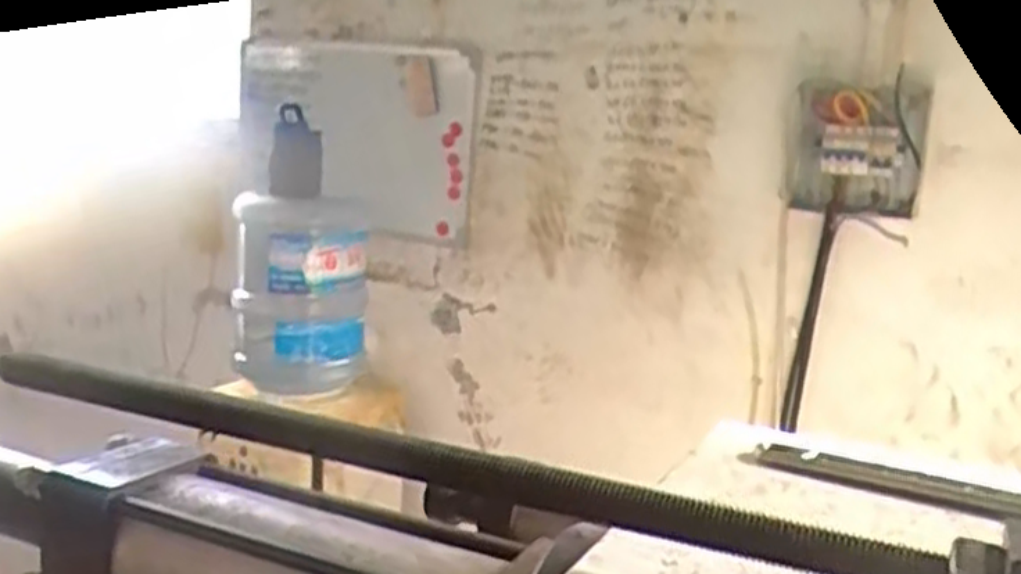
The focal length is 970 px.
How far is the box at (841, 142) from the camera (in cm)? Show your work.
Opposite edges: (787, 148), (925, 148)
Real size ≈ 20.7 cm
Size in the image = 925 - 787 = 138 px
Depth = focal length · real size / size in the image = 970 · 20.7 / 138 = 145.5 cm
